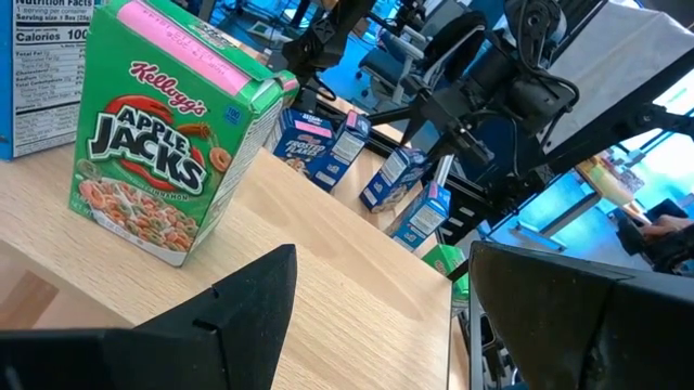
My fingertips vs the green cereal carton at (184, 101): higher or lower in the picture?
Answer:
Lower
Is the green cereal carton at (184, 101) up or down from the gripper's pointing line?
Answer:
Up
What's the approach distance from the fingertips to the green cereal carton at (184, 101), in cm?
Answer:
Approx. 5.6 cm
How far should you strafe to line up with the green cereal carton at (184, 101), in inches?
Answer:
Left by 3.2 in
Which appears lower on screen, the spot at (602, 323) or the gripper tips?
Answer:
The spot at (602, 323)
